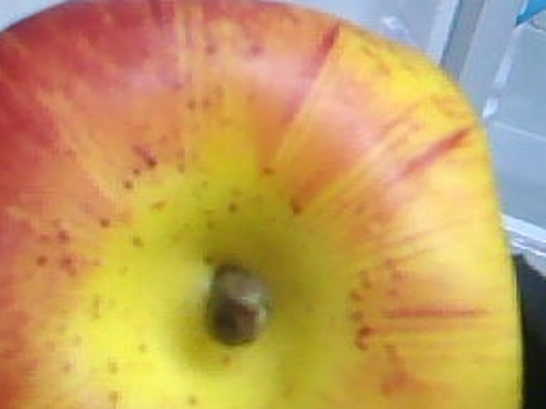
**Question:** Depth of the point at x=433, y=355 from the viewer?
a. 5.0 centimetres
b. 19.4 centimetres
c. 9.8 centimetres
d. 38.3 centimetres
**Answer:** c

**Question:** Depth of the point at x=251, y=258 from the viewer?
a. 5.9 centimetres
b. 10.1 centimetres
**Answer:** b

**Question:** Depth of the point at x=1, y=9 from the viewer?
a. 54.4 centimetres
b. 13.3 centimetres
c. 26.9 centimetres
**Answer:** a

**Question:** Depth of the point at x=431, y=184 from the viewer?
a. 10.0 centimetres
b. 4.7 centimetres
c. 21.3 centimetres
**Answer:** a

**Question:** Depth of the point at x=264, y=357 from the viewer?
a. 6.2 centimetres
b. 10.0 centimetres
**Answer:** b

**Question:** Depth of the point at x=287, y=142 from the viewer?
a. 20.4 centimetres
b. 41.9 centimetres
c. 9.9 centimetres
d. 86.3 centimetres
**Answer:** c

